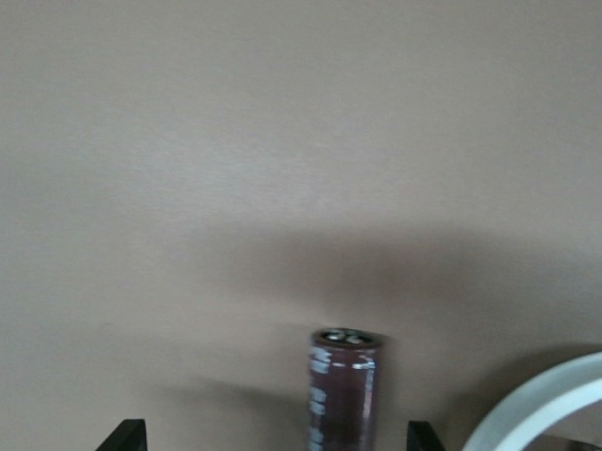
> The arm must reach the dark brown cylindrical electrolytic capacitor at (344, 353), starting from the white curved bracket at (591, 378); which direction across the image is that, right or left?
left
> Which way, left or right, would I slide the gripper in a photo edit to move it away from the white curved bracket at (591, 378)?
left
